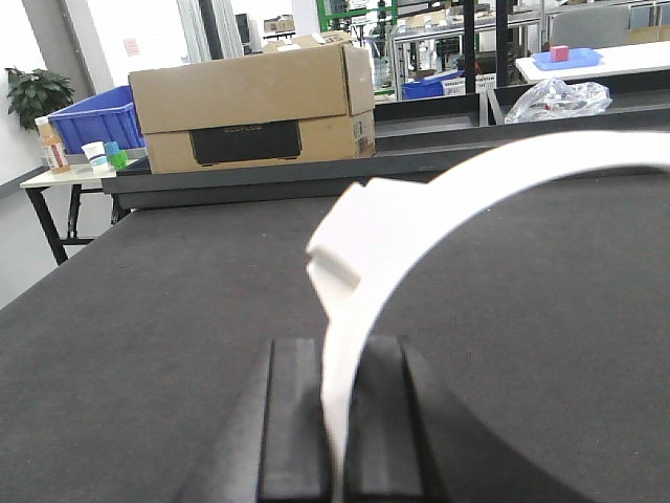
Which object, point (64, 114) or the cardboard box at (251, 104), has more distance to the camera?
point (64, 114)
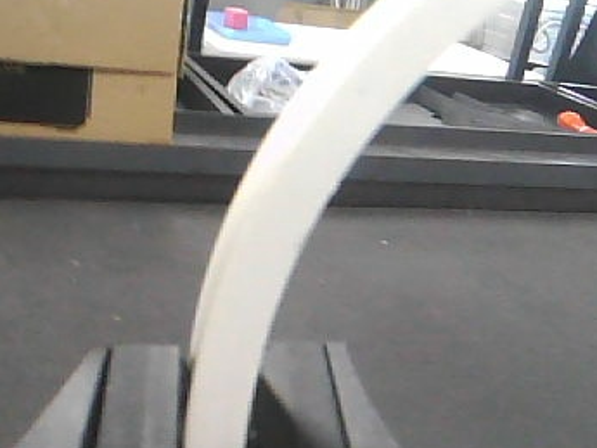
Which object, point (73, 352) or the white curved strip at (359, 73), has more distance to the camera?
point (73, 352)
